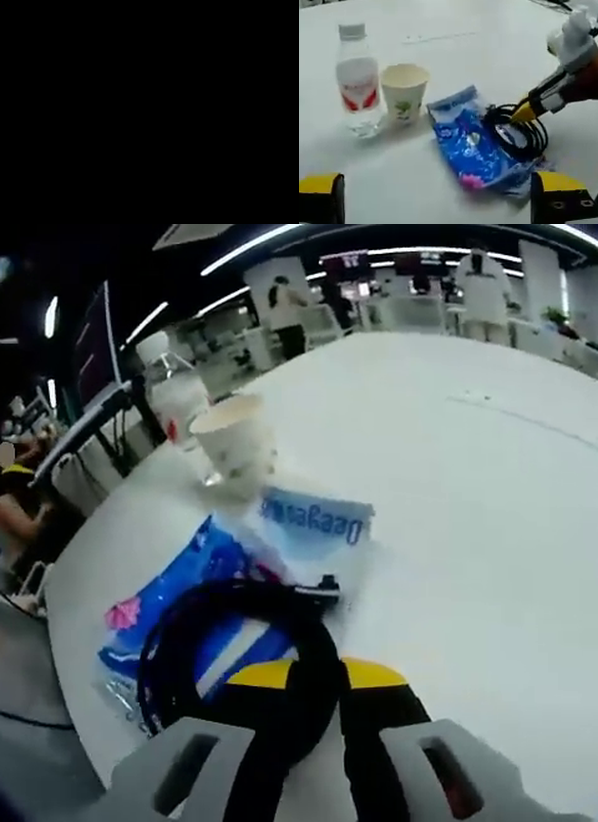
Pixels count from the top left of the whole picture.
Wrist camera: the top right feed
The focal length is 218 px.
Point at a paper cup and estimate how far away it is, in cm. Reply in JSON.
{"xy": [405, 92], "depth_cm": 30.5}
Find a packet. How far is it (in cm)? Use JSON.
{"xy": [473, 151], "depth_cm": 28.8}
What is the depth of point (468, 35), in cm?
71.1
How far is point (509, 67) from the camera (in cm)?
55.4
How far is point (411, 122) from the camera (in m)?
0.352
